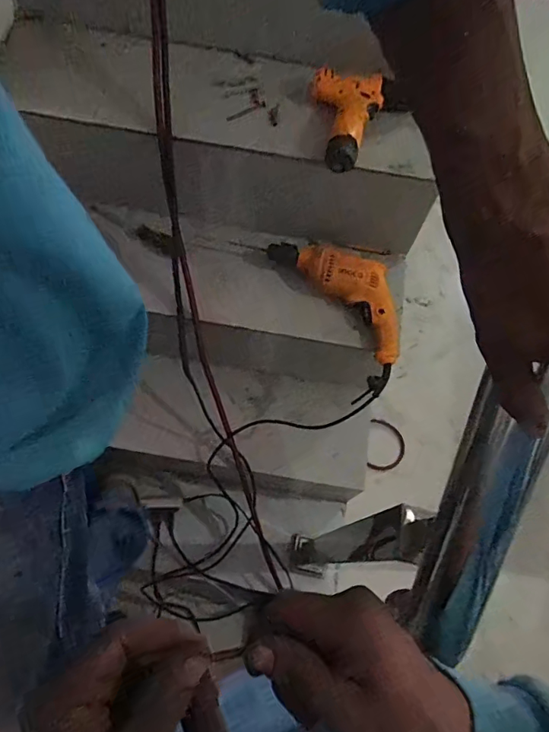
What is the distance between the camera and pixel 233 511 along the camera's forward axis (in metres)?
1.18

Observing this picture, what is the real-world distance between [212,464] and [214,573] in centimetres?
30.8

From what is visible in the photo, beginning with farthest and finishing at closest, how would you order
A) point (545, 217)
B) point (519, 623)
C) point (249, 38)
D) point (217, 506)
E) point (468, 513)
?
point (519, 623)
point (217, 506)
point (249, 38)
point (468, 513)
point (545, 217)

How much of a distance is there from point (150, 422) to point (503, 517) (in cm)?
82.6

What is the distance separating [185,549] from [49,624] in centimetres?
70.4

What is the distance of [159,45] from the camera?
778mm

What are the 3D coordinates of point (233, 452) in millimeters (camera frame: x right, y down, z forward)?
(-85, 181, 1011)

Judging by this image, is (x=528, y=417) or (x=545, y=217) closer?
(x=545, y=217)

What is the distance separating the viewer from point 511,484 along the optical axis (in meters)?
0.31

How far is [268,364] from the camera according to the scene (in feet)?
3.63

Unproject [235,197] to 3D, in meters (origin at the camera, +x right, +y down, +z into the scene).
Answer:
(-0.078, -0.334, 0.959)

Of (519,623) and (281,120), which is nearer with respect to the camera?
(281,120)

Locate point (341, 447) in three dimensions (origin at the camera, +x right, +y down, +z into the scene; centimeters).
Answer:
(15.1, 18.3, 108.2)

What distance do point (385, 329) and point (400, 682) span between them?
718 mm

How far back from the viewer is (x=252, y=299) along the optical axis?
3.116 feet

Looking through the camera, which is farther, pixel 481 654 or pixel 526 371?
pixel 481 654

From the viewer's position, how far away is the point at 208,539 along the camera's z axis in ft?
3.83

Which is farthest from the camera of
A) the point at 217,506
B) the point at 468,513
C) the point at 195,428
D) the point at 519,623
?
the point at 519,623

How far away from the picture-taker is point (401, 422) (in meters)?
1.69

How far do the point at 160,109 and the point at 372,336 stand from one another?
1.801 ft

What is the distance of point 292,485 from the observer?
110.0 cm

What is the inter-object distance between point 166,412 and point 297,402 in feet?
0.99

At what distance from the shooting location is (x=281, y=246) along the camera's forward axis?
0.95 metres
